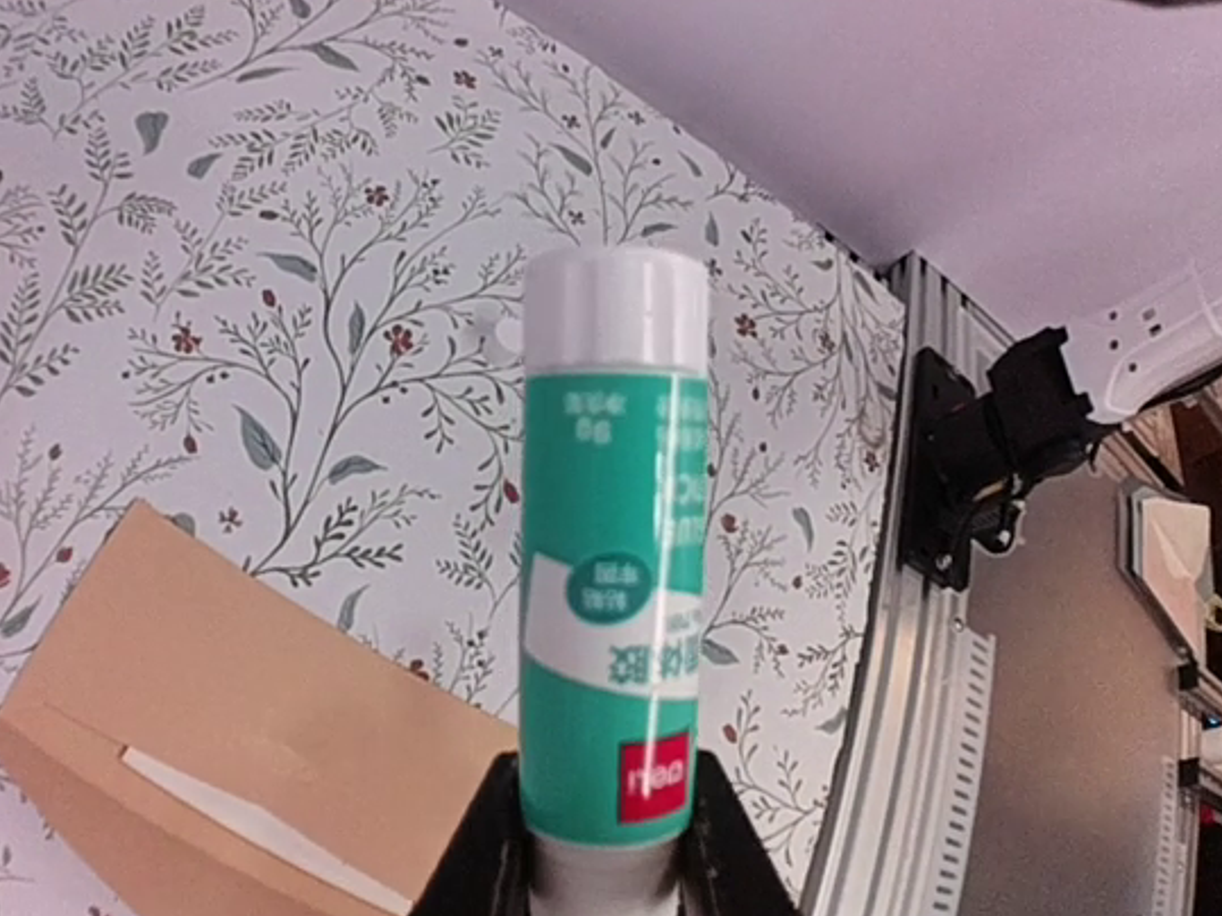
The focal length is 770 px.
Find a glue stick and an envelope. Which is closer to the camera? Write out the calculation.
Glue stick: at (615, 320), depth ~ 7.4 cm
Envelope: at (293, 787), depth ~ 26.3 cm
Depths: 7.4 < 26.3
Closer: glue stick
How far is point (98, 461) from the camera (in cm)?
27.8
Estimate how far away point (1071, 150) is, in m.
0.545
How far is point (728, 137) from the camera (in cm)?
64.6
